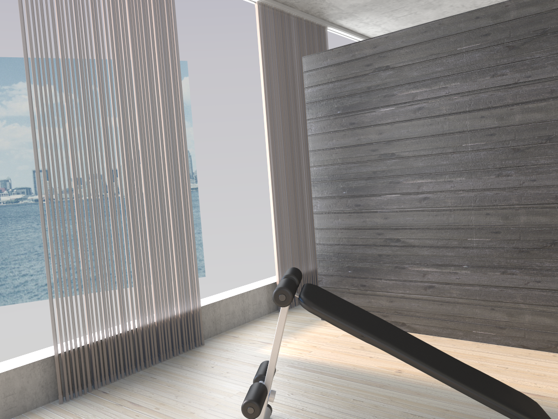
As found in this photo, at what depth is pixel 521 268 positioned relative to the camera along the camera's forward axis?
300cm

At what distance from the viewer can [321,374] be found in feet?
9.43

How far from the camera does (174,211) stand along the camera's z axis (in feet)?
11.1

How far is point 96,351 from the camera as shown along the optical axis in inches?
115

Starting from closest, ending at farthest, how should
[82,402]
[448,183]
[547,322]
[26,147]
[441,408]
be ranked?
[441,408], [82,402], [547,322], [448,183], [26,147]

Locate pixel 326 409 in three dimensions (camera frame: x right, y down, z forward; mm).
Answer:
(240, 1006, 2435)

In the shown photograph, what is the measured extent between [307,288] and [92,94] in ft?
6.02

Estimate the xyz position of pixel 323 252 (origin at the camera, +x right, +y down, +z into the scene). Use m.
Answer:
(0.36, 0.35, 3.91)

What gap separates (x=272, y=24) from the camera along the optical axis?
432 centimetres

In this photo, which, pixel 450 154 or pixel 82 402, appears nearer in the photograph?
pixel 82 402

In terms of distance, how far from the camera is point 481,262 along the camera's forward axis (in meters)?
3.15

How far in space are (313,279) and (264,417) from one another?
2.61 metres

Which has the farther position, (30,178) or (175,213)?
(30,178)

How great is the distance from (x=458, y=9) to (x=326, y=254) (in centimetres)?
296

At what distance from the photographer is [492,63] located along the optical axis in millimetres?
3000

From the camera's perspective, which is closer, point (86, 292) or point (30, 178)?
point (86, 292)

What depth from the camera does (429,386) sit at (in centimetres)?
261

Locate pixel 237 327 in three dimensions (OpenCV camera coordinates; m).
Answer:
(-0.34, 0.97, 3.96)

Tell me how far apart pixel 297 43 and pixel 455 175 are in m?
2.20

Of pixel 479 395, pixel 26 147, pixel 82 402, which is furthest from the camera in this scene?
pixel 26 147

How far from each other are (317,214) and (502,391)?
2128 mm

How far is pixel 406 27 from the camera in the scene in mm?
5378

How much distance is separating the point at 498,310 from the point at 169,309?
2.19m
